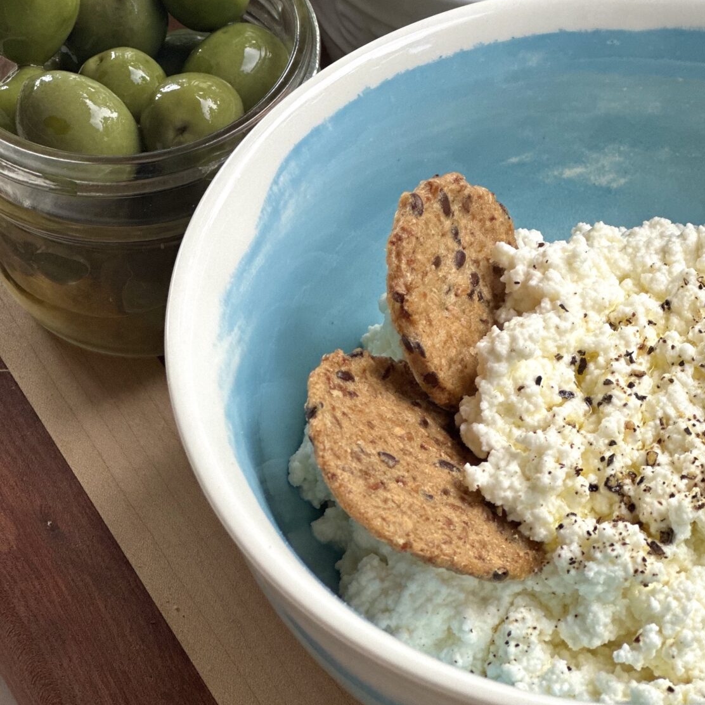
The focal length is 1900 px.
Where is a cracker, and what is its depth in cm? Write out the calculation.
Location: (446, 281)
Edges: (441, 403), (451, 174)
Span in the image = √((451 − 441)² + (403 − 174)²) = 229 px
Physical span ≈ 4.0 cm
Depth = focal length × physical span / span in the image = 1900 × 4.0 / 229 = 33.2 cm
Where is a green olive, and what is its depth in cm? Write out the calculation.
Location: (76, 116)
Edges: (19, 96), (139, 137)
Span in the image = √((139 − 19)² + (137 − 96)²) = 127 px
Physical span ≈ 2.3 cm
Depth = focal length × physical span / span in the image = 1900 × 2.3 / 127 = 34.4 cm
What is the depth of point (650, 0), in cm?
34.7
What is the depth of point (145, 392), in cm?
37.5
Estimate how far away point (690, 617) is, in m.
0.305
